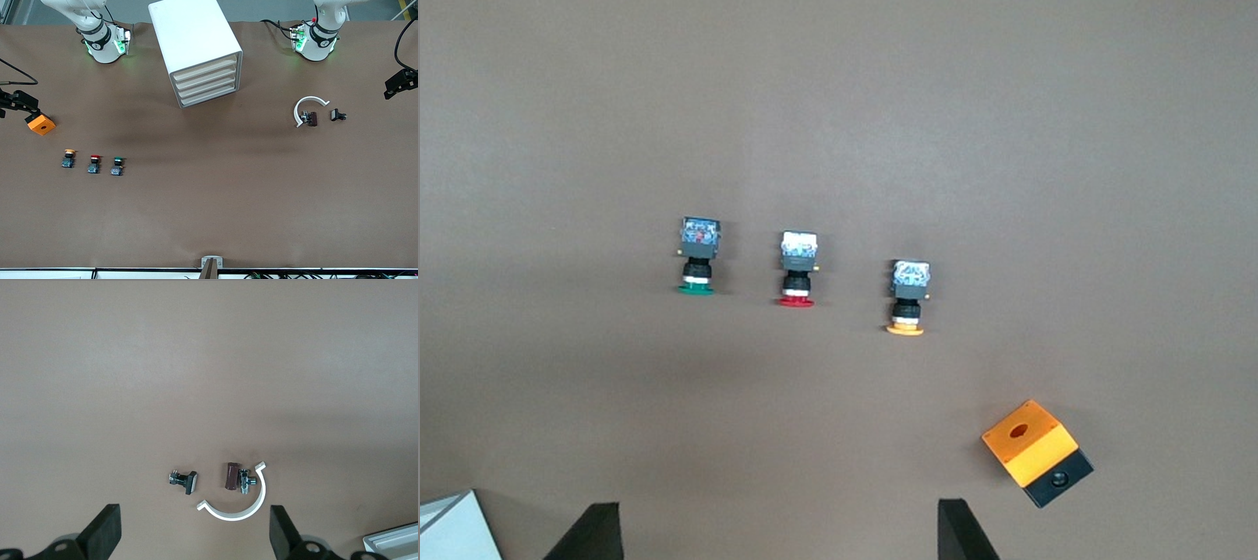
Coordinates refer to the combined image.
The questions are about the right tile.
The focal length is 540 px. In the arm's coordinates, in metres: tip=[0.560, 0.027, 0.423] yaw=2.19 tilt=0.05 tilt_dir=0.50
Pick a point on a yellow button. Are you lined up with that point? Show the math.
Yellow button: at (908, 296)
Spot straight below the gripper: (804, 305)
Gap right in the picture ~ 0.110 m
Gap up in the picture ~ 0.008 m
Picture right, in the arm's axes = (cos(yaw), sin(yaw)) = (cos(2.19), sin(2.19)) = (-0.580, 0.814)
Picture up, in the arm's axes = (-sin(yaw), cos(yaw)) = (-0.814, -0.580)
Move = gap right * picture right + gap up * picture up = 0.110 * (-0.580, 0.814) + 0.008 * (-0.814, -0.580) = (-0.070, 0.085) m
Goal = tip + move = (0.560, 0.027) + (-0.070, 0.085) = (0.490, 0.112) m
Distance to move = sqrt((-0.070)**2 + 0.085**2) = 0.110 m
Lined up (within 0.02 m)? 0.110 >= 0.02, so no
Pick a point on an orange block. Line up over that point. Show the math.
Orange block: at (1034, 452)
Spot straight below the gripper: (804, 305)
Gap right in the picture ~ 0.233 m
Gap up in the picture ~ -0.144 m
Picture right, in the arm's axes = (cos(yaw), sin(yaw)) = (cos(2.19), sin(2.19)) = (-0.580, 0.814)
Picture up, in the arm's axes = (-sin(yaw), cos(yaw)) = (-0.814, -0.580)
Move = gap right * picture right + gap up * picture up = 0.233 * (-0.580, 0.814) + (-0.144) * (-0.814, -0.580) = (-0.018, 0.273) m
Goal = tip + move = (0.560, 0.027) + (-0.018, 0.273) = (0.542, 0.300) m
Distance to move = sqrt((-0.018)**2 + 0.273**2) = 0.274 m
Lined up already (within 0.02 m)? 0.274 >= 0.02, so no
